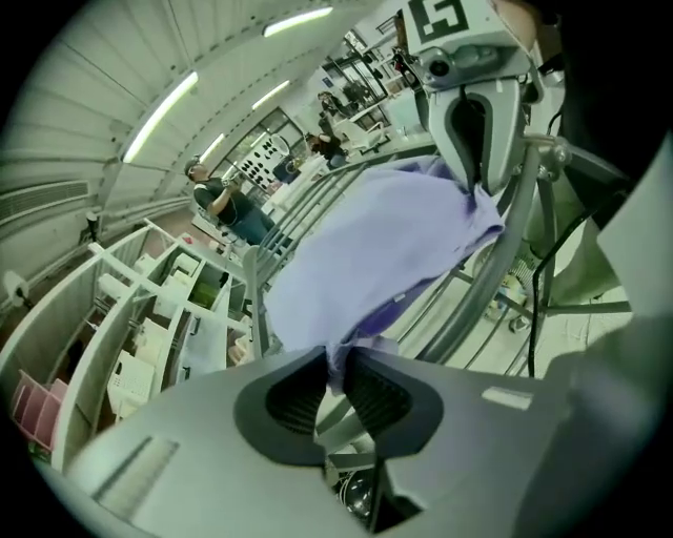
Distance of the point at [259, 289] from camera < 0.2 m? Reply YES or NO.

NO

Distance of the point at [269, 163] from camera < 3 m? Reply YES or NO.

NO

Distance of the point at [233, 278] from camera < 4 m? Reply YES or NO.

YES

